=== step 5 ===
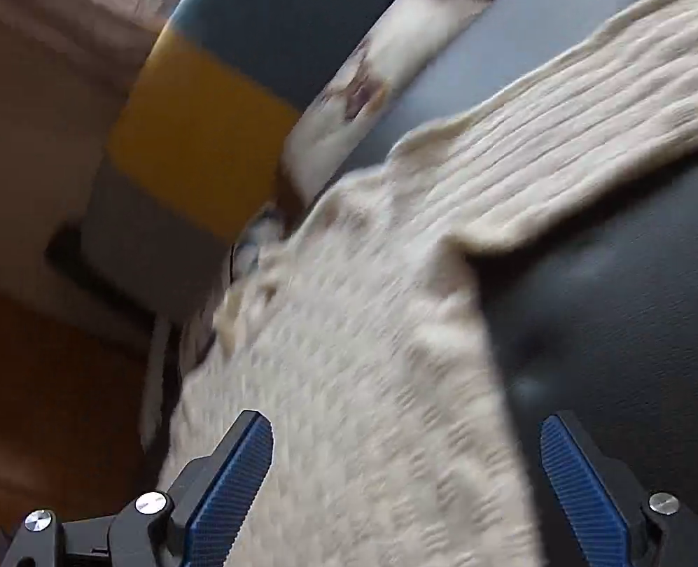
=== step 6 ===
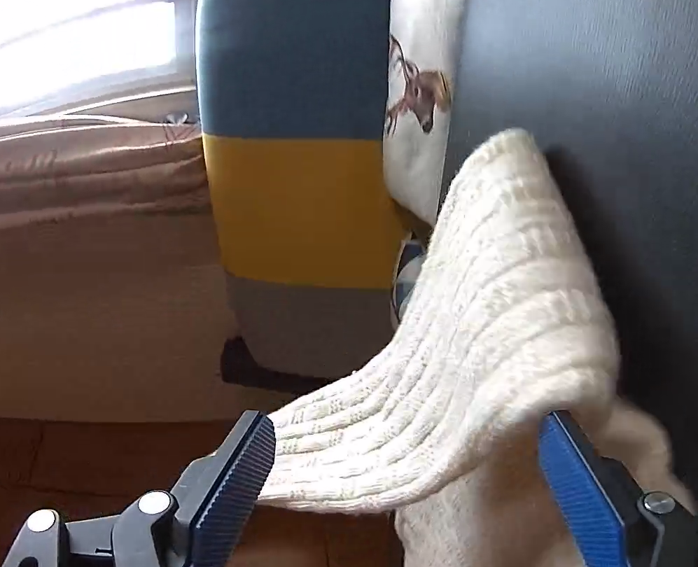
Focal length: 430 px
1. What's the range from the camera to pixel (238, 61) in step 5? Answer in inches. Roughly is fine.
roughly 33 inches
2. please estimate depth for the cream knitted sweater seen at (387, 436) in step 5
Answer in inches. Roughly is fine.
roughly 9 inches
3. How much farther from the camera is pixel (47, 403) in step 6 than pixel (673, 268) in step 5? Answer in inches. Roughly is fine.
59 inches
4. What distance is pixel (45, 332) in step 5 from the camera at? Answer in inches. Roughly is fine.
roughly 58 inches
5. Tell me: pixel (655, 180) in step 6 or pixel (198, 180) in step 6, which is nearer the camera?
pixel (655, 180) in step 6
